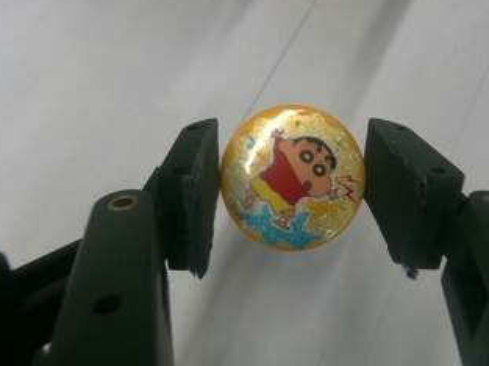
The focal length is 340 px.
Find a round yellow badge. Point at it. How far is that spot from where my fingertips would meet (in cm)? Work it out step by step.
Where the fingertips would meet: at (285, 163), depth ≈ 10.8 cm
Round yellow badge: at (291, 172), depth ≈ 9.3 cm
Forward = object depth − fingertip depth = 9.3 − 10.8 = -1.5 cm
Right of the fingertips ≈ 0.1 cm
Down from the fingertips ≈ 0.3 cm
Total distance = √(forward² + right² + down²) = √((-1.5)² + 0.1² + 0.3²) = 1.5 cm
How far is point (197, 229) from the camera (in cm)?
8.0
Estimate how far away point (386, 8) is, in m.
0.171
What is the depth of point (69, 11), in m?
0.158
